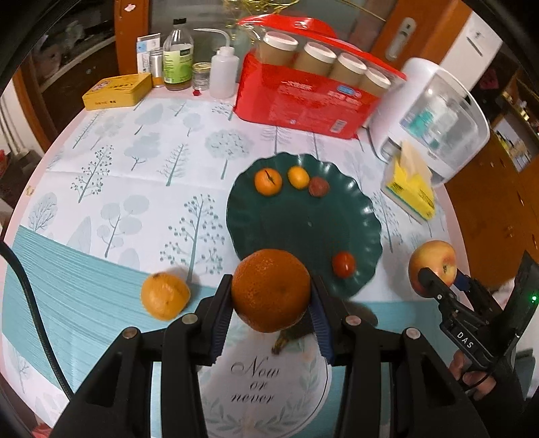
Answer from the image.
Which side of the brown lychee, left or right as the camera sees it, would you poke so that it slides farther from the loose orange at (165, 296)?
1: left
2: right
1
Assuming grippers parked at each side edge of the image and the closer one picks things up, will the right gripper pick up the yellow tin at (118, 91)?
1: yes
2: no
2
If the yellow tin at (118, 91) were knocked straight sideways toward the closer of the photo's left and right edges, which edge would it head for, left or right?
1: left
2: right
1
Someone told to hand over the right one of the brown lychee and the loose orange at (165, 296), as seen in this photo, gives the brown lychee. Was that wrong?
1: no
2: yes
1
